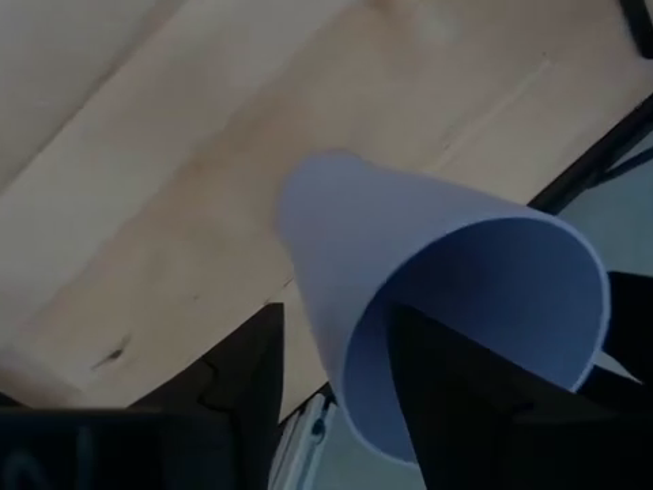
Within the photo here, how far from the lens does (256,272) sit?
241 mm

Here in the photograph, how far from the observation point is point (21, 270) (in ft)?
0.675

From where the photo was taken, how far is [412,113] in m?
0.230

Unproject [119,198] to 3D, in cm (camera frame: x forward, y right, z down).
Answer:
(20.6, -10.0, -2.3)

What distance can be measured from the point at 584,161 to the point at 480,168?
6.7 centimetres

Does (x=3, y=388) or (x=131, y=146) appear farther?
(x=3, y=388)

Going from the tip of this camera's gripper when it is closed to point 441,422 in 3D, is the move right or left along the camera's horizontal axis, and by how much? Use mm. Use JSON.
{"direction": "right", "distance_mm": 17}

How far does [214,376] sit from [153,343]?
0.640 ft

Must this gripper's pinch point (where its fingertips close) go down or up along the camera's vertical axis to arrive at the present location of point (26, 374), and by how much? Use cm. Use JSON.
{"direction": "down", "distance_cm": 5.1}

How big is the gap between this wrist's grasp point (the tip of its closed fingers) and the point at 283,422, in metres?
0.201

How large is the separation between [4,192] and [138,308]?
84mm

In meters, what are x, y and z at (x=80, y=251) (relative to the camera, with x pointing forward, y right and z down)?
(0.210, -0.122, 0.003)

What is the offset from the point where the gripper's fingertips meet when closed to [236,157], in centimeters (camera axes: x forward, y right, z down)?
(10.4, -4.7, -6.3)

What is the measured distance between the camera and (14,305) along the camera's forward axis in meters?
0.211

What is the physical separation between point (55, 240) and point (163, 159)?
2.62 inches

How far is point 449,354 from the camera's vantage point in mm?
78

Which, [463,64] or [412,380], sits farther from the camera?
[463,64]

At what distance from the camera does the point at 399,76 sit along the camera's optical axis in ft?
0.726

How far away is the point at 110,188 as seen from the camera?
0.668ft

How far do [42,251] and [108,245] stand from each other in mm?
30

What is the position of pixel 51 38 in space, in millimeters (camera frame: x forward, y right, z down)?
(175, -114, -86)

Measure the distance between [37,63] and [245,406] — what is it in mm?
187

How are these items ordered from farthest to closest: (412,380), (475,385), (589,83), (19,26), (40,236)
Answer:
(589,83) → (40,236) → (19,26) → (412,380) → (475,385)

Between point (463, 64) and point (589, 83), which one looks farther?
point (589, 83)

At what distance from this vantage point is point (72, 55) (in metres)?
0.179

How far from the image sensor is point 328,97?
21.5 centimetres

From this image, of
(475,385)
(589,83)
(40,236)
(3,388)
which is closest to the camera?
(475,385)
